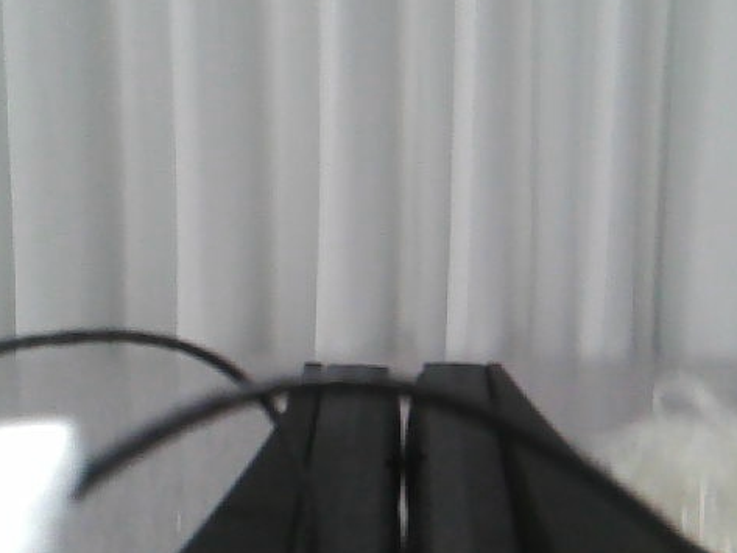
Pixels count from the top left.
Prompt: Let me know how far beyond the spot at x=363, y=536 the spot at x=56, y=284 sits along the viewing direction.
(A) 66.3 centimeters (B) 284.1 centimeters (C) 137.3 centimeters
Response: A

Prompt: Please give distance of the spot at x=363, y=536 from the spot at x=532, y=218.
(A) 39.0 centimeters (B) 69.6 centimeters
Response: B

Prompt: The spot at x=281, y=63 is how far from the camera?
(A) 72.5 centimeters (B) 35.6 centimeters (C) 17.4 centimeters
Response: A

